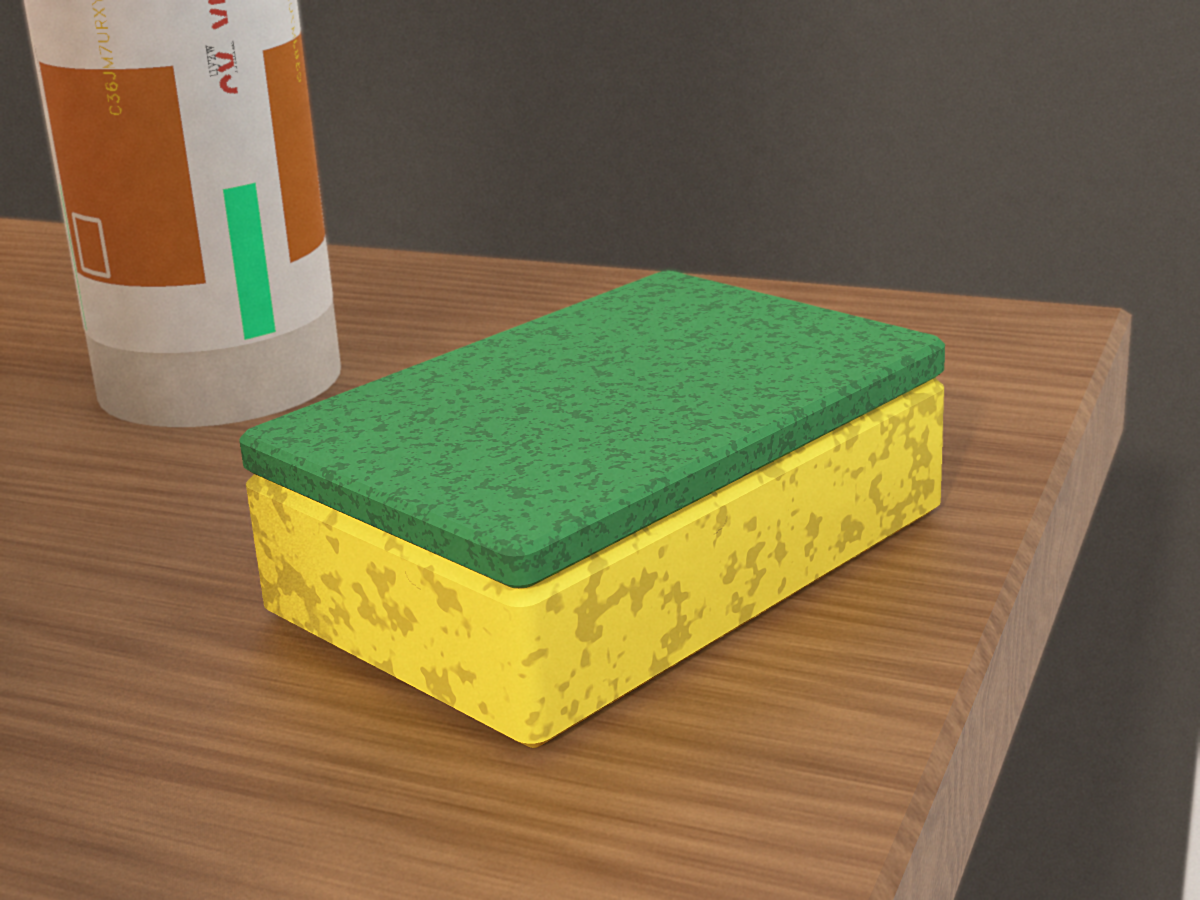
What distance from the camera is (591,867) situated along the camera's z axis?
0.661 feet

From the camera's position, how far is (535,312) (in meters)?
0.379

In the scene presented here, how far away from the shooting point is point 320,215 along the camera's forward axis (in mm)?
337

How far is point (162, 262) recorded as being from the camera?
31.6 cm

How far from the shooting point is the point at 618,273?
15.76 inches

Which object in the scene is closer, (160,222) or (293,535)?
(293,535)

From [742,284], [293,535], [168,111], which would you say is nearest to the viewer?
[293,535]

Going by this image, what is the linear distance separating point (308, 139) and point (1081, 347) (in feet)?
0.509

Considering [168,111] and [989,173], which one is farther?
[989,173]

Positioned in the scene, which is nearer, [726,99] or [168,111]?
[168,111]

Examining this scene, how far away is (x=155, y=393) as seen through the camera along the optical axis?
328 millimetres

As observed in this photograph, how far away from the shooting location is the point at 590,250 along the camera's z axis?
694 mm

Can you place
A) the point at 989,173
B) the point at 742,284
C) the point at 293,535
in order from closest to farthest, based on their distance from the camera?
1. the point at 293,535
2. the point at 742,284
3. the point at 989,173

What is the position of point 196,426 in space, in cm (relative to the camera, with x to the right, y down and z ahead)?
(-7.6, -0.4, 32.9)

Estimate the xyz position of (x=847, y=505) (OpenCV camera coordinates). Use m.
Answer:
(0.037, 0.008, 0.259)

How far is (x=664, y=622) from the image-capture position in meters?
0.234

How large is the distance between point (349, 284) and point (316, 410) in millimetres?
153

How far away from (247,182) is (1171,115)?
37.9cm

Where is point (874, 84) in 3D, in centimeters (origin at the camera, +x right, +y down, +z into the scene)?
(9.8, -13.1, 62.3)

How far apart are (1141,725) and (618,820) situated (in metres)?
0.521

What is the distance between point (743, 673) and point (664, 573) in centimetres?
1.9

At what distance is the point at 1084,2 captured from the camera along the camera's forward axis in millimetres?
584

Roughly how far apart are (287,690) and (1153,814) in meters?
0.538
